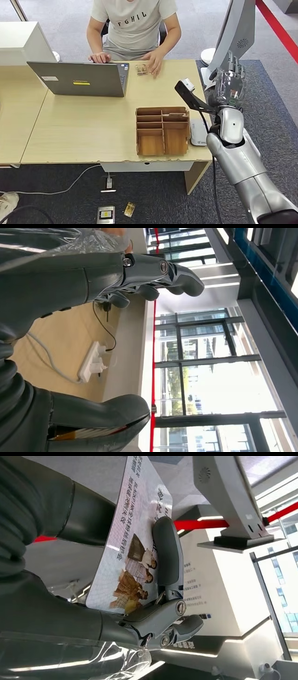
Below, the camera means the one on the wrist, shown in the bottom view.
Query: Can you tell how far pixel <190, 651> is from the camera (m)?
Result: It's about 3.801 meters away.
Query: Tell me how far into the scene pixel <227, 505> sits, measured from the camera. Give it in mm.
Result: Around 1111 millimeters.
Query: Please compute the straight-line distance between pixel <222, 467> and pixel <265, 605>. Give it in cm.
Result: About 304.5 centimeters apart.
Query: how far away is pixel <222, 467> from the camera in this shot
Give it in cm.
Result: Around 115.3 centimeters.
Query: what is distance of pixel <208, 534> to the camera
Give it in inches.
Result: Maybe 119.9 inches.
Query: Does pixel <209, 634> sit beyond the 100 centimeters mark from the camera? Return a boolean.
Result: true
